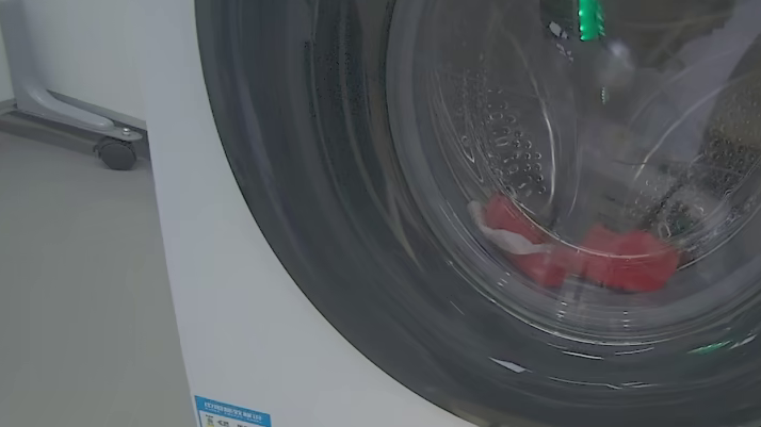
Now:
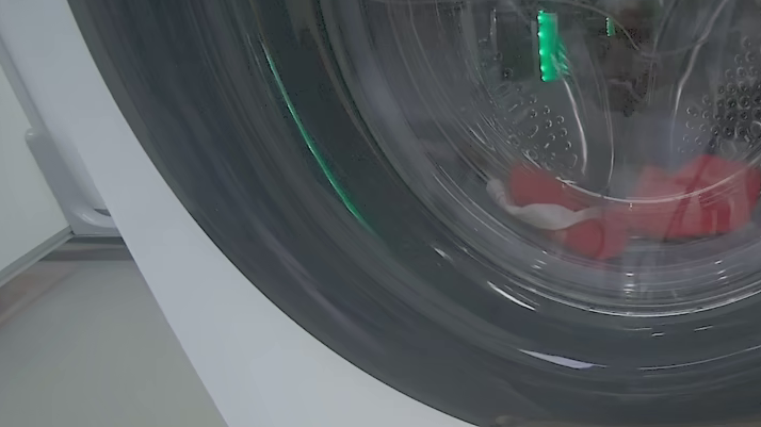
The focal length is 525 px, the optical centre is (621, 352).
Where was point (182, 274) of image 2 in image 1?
[197, 207]
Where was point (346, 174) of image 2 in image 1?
[368, 172]
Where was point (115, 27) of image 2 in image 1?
[238, 28]
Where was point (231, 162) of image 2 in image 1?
[284, 140]
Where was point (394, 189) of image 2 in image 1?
[401, 192]
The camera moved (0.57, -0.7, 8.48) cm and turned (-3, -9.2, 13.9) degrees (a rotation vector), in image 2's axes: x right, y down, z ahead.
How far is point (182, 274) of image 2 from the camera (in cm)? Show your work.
In image 1: (197, 207)
Lens distortion: too large to triangulate
Depth by eye ≈ 27.7 cm
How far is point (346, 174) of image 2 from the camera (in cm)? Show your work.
In image 1: (368, 172)
Lens distortion: small
Corrected for the turn = (368, 172) rotated by (3, 9.2, -13.9) degrees = (425, 208)
Parallax in x = 425 - 346 = 79 px
Pixels from centre = 425 - 621 = -196 px
Depth = (focal length × move right - pixels from centre × move ahead) / parallax = (525 × 0.57 - (-196) × 8.48) / 79 = (299.25 - (-1662.08)) / 79 = 1961.33 / 79 = 24.8 cm
